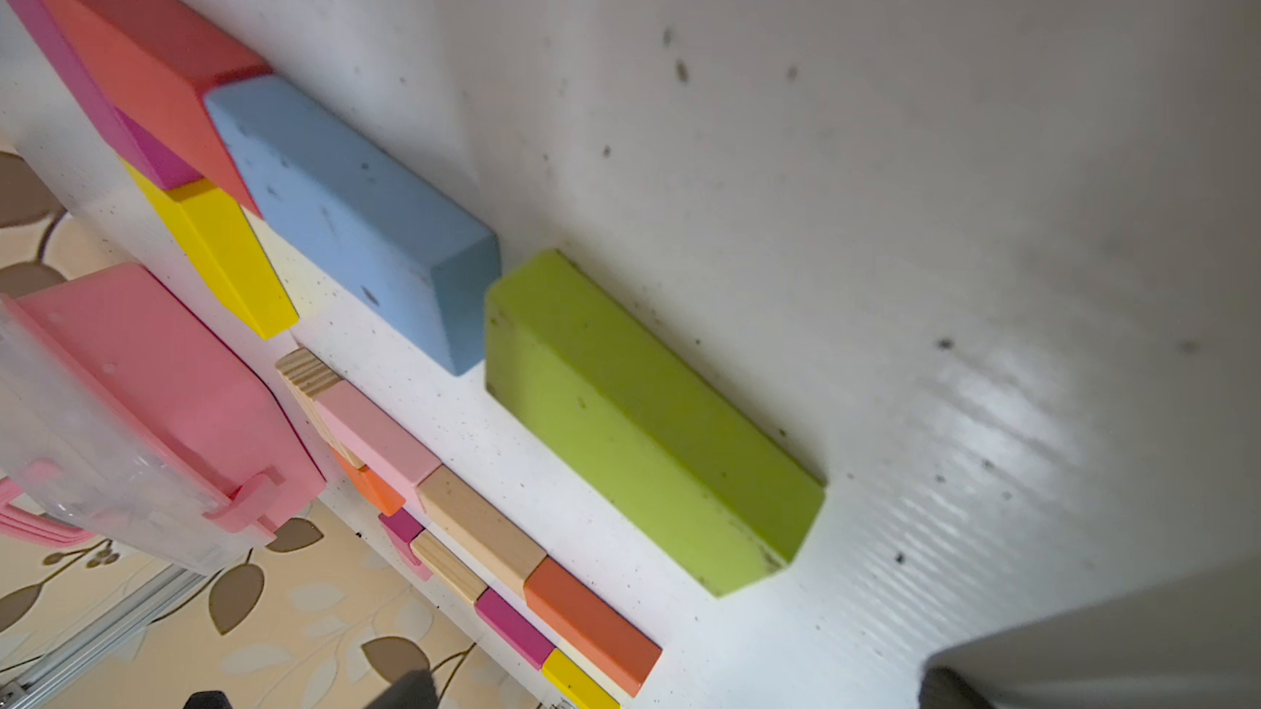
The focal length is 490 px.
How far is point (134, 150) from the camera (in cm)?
14.0
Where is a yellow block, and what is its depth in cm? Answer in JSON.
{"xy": [570, 679], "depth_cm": 31.8}
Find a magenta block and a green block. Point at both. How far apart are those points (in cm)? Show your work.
Magenta block: pixel (497, 612), depth ≈ 32.6 cm
Green block: pixel (589, 381), depth ≈ 7.5 cm
Gap in the image plane ≈ 16.4 cm
Depth gap = 32.6 - 7.5 = 25.1 cm
Distance = sqrt(gap in the image plane^2 + depth gap^2) = sqrt(16.4^2 + 25.1^2) = 30.0 cm
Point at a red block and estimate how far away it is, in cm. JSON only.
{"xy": [150, 49], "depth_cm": 9.4}
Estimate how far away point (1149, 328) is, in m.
0.044
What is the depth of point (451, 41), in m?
0.069
